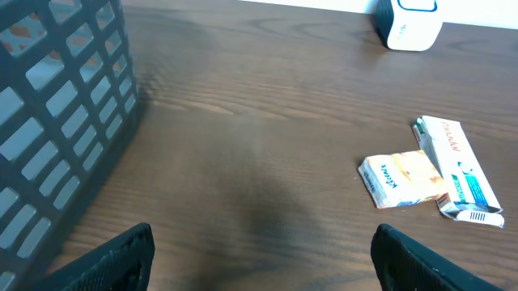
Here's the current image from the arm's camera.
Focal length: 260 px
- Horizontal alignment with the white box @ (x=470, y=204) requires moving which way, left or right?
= right
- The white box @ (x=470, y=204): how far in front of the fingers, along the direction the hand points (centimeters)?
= 13.6
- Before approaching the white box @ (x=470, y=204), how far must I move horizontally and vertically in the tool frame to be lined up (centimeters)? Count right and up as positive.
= 20.9, -9.4
